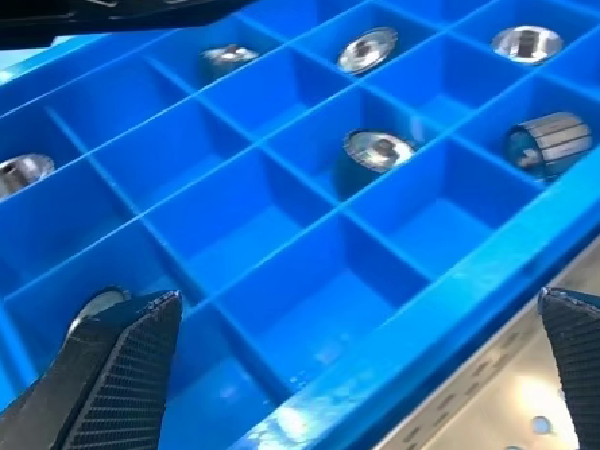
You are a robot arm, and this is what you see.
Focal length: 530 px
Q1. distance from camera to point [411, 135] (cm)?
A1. 23.8 centimeters

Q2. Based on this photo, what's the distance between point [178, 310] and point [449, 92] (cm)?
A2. 23.1 centimeters

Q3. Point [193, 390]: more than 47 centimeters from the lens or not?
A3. no

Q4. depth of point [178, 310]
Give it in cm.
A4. 10.1 centimeters

